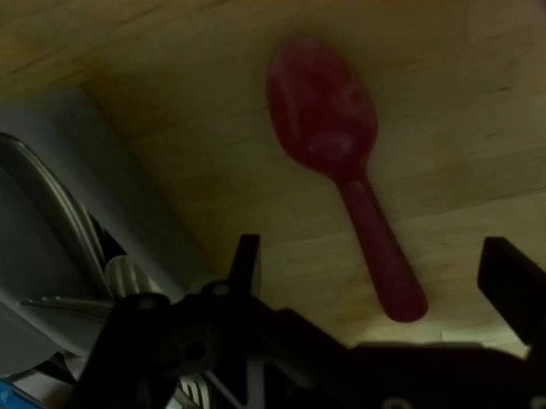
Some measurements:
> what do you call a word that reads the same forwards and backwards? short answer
a palindrome
> Report the depth value at the slender pinkish-purple plastic spoon at (352, 177). (Unit: centimetres) Answer in a sentence.
It's 15.6 centimeters away.
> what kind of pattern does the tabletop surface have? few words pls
light wood grain
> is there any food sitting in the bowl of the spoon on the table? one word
No
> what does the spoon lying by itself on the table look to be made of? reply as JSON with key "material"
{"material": "plastic"}
> If you measured straight from the point at (321, 90) to the point at (524, 219) with a ruler, what would you get in centimetres? Tell me briefly.
10.6 centimeters or so.
> Is the point at (524, 219) less than 11 centimeters from the camera? True or false?
False
